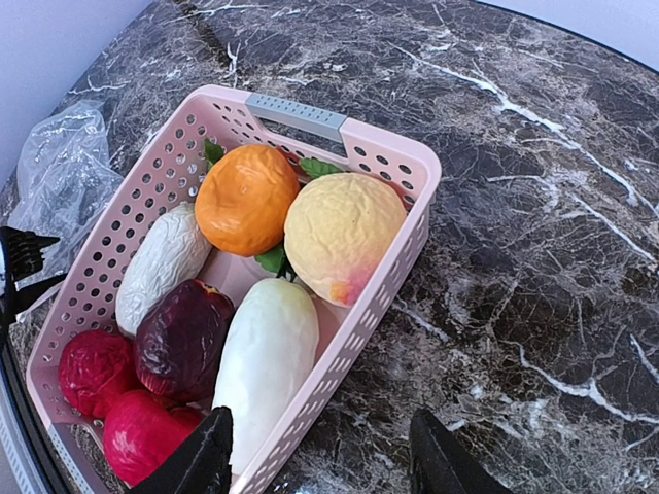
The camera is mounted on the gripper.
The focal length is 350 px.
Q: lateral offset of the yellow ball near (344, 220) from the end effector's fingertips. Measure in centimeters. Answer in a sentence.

In the left-right direction, the yellow ball near (344, 220) is displaced from the claw by 1.2 cm right.

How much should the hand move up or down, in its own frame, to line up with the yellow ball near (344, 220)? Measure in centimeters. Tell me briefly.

Shift 2.1 cm up.

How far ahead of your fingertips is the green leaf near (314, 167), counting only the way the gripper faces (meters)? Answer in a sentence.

Counting only the direction the gripper points, the green leaf near (314, 167) is ahead of the jaw tips by 0.152 m.

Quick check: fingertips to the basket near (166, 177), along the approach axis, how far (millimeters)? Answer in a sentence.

Depth-wise, along the approach, the basket near (166, 177) lies in front of the fingers by 201 mm.

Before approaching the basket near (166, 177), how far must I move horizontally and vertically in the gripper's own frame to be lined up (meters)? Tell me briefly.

Shift 0.126 m left and 0.025 m up.

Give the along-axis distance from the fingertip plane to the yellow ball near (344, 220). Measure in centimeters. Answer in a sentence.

The yellow ball near (344, 220) lies ahead of the gripper tips, along the gripper axis, by 10.8 cm.

